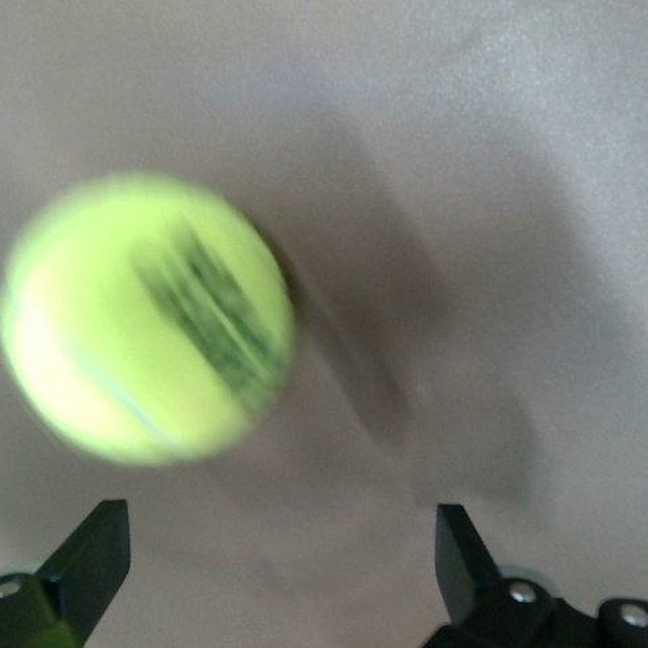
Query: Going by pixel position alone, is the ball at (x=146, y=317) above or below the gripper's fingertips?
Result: The ball at (x=146, y=317) appears above the gripper's fingertips in the photo.
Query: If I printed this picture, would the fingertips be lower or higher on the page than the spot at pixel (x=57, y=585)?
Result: The fingertips are higher in the picture.
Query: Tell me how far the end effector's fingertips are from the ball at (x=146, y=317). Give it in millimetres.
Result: 81 millimetres in a straight line.
